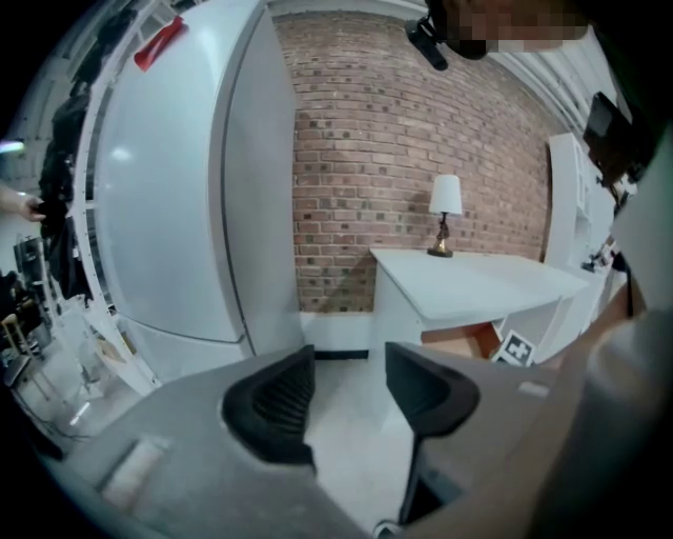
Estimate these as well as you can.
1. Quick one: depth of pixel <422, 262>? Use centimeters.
57.7 centimeters
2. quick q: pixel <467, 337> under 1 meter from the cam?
Yes
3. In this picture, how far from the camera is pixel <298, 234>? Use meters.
0.761 meters
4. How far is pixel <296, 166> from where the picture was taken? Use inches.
26.2 inches
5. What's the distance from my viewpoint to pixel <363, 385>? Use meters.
0.779 meters
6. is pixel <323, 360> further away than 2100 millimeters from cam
No
